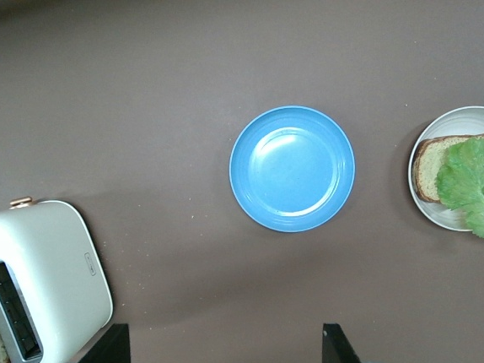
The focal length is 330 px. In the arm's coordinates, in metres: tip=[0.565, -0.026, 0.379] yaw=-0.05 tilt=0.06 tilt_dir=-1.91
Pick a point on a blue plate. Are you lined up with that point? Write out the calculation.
Blue plate: at (292, 169)
Going straight down, the gripper lands at: (246, 211)
Gap right in the picture ≈ 0.075 m
Gap up in the picture ≈ 0.066 m
Picture right, in the arm's axes = (cos(yaw), sin(yaw)) = (cos(-0.05), sin(-0.05)) = (0.999, -0.050)
Picture up, in the arm's axes = (-sin(yaw), cos(yaw)) = (0.050, 0.999)
Move = gap right × picture right + gap up × picture up = 0.075 × (0.999, -0.050) + 0.066 × (0.050, 0.999) = (0.078, 0.062) m
New position = tip + move = (0.565, -0.026) + (0.078, 0.062) = (0.643, 0.036) m
Length of the move = √(0.078² + 0.062²) = 0.100 m
Lined up (within 0.02 m)? 0.100 ≥ 0.02, so no
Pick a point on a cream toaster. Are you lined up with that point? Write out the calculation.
Cream toaster: at (61, 270)
Going straight down, the gripper lands at: (246, 211)
Gap right in the picture ≈ -0.250 m
Gap up in the picture ≈ -0.062 m
Picture right, in the arm's axes = (cos(yaw), sin(yaw)) = (cos(-0.05), sin(-0.05)) = (0.999, -0.050)
Picture up, in the arm's axes = (-sin(yaw), cos(yaw)) = (0.050, 0.999)
Move = gap right × picture right + gap up × picture up = -0.250 × (0.999, -0.050) + (-0.062) × (0.050, 0.999) = (-0.253, -0.049) m
New position = tip + move = (0.565, -0.026) + (-0.253, -0.049) = (0.312, -0.075) m
Length of the move = √((-0.253)² + (-0.049)²) = 0.258 m
Lined up (within 0.02 m)? 0.258 ≥ 0.02, so no
